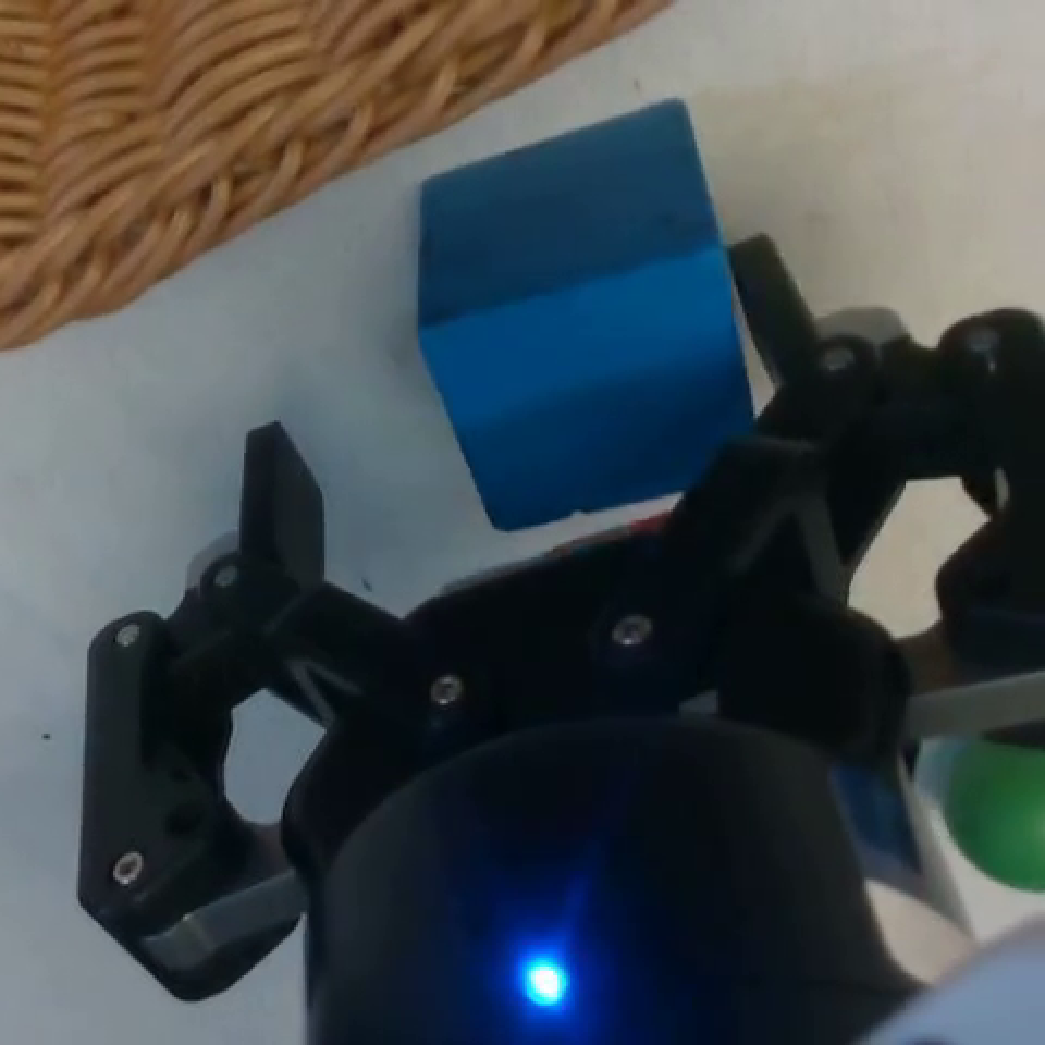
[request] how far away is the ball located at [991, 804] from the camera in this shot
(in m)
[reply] It's roughly 0.329 m from the lens.
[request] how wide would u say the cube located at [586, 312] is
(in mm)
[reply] That'd be about 49 mm.
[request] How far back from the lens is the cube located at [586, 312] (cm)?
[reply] I'd say 21.1 cm.
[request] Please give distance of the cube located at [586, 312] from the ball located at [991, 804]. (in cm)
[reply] That's roughly 19.7 cm.
